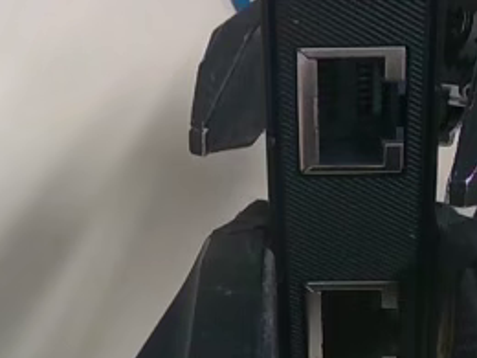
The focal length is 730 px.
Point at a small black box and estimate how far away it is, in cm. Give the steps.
Position in the image: (353, 10)
Endpoints: (270, 181), (435, 181)
Span in the image = 435 - 270 = 165 px
Physical span ≈ 2.0 cm
Depth = focal length * physical span / span in the image = 730 * 2.0 / 165 = 8.8 cm
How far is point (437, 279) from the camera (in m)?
0.09
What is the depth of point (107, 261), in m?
0.28
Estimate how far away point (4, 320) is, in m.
0.24
